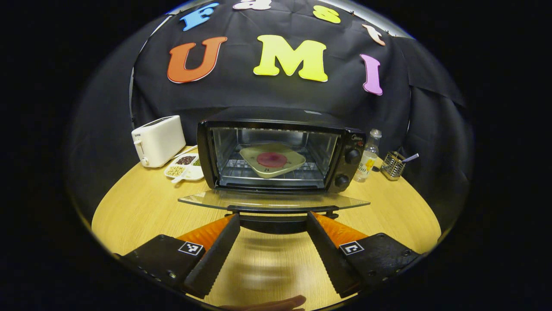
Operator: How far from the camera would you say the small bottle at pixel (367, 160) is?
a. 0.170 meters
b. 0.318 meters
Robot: b. 0.318 meters
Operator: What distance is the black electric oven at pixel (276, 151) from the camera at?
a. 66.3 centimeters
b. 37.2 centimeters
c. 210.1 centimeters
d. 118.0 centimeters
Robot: b. 37.2 centimeters
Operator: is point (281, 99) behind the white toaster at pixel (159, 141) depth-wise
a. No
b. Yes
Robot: b. Yes
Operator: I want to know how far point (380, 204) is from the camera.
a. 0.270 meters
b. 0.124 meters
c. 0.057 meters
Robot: a. 0.270 meters
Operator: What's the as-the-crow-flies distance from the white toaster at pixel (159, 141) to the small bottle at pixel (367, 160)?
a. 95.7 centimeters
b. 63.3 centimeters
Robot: b. 63.3 centimeters
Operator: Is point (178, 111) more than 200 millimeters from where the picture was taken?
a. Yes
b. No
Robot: a. Yes
